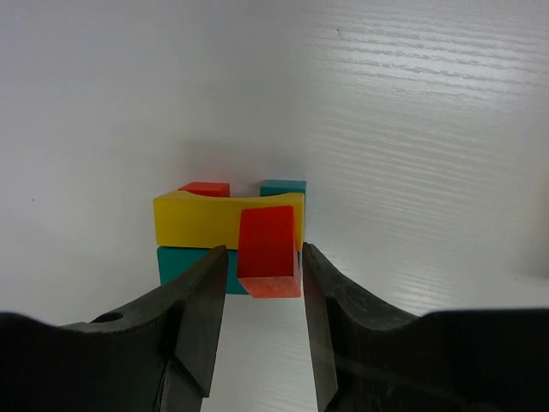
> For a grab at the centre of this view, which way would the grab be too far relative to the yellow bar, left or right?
Right.
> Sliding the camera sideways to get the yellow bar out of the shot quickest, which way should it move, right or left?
Right.
